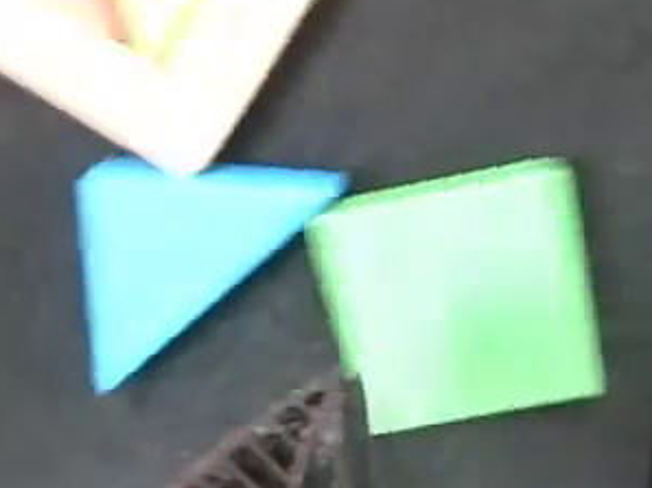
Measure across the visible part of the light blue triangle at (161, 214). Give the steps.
True size ≈ 2.4 cm
Opposite edges: (114, 159), (229, 293)
Size in pixels = √((229 − 114)² + (293 − 159)²) = 177 px
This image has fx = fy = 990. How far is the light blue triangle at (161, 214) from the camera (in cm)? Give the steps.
Distance from the camera = focal length × true size / size in pixels = 990 × 2.4 / 177 = 13.4 cm
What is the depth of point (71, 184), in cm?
14.1
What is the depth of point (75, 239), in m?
0.143
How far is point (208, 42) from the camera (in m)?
0.129
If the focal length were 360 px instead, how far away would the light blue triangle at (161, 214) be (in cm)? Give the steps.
Distance from the camera = focal length × true size / size in pixels = 360 × 2.4 / 177 = 4.9 cm
